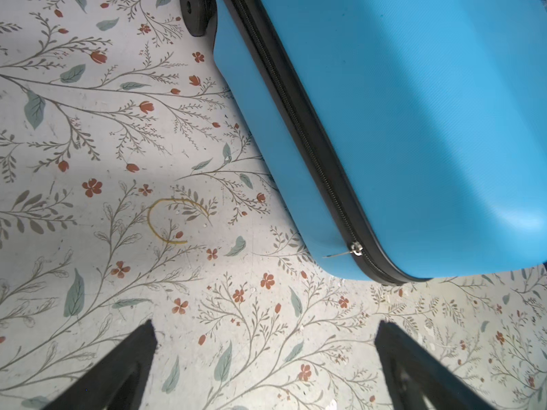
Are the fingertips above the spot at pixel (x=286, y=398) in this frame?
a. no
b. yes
b. yes
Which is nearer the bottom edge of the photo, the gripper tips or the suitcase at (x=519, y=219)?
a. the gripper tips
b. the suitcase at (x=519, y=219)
a. the gripper tips
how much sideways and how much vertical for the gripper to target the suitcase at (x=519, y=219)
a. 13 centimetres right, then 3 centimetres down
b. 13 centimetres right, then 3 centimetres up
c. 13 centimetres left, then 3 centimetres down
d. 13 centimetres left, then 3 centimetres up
b. 13 centimetres right, then 3 centimetres up
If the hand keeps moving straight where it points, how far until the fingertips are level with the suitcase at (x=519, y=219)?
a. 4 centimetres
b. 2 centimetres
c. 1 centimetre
a. 4 centimetres
